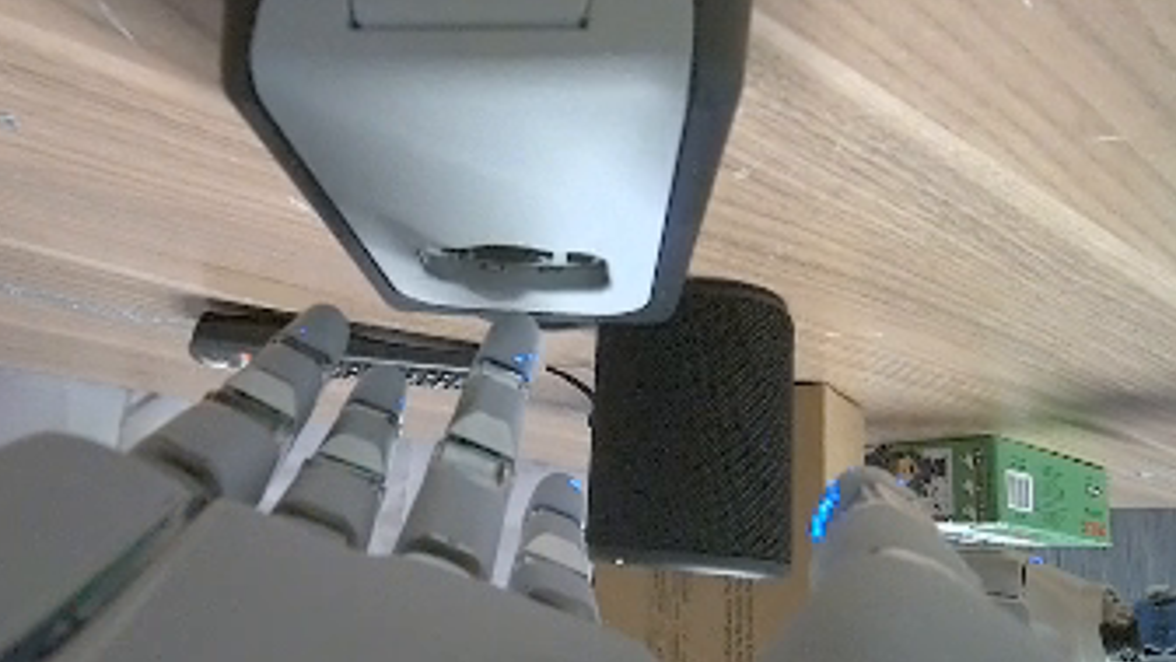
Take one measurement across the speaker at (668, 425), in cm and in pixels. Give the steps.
Physical span ≈ 7.4 cm
Edge pixels: (594, 424), (790, 428)
Span in the image = √((790 − 594)² + (428 − 424)²) = 196 px
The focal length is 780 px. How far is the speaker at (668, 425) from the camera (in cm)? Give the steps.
Depth = focal length × physical span / span in the image = 780 × 7.4 / 196 = 29.4 cm
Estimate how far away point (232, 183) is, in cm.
25.5
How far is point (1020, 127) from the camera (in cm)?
18.6
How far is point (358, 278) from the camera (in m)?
0.34
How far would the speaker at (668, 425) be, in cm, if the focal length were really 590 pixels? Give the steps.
Depth = focal length × physical span / span in the image = 590 × 7.4 / 196 = 22.3 cm
